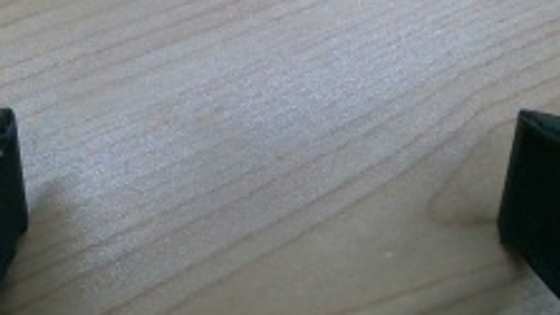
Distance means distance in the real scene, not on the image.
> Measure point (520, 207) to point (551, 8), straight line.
around 6.2 cm
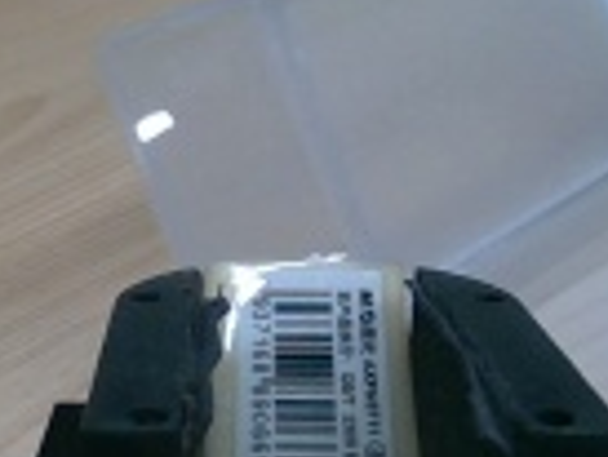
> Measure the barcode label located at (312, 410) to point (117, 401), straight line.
around 2.0 cm
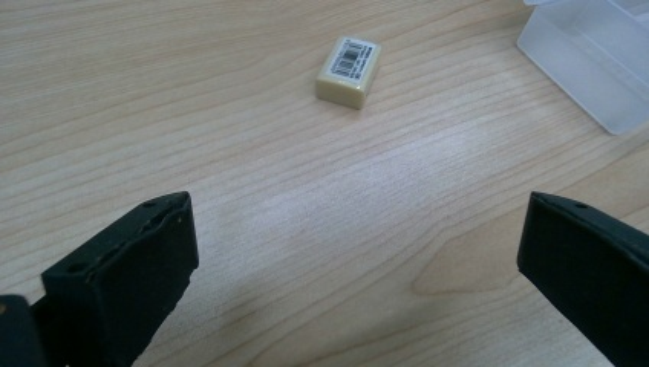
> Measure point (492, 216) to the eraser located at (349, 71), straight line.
around 8.6 cm
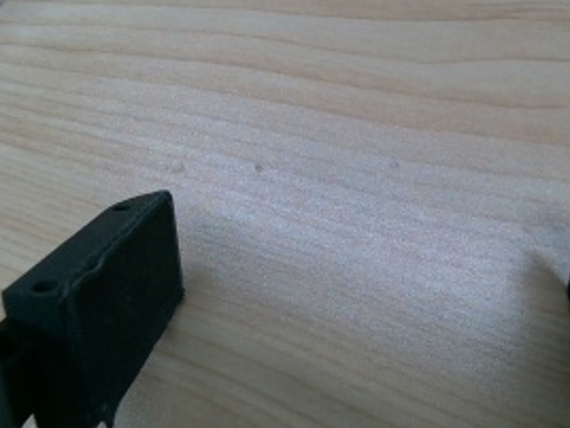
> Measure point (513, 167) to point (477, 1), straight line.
around 5.8 cm
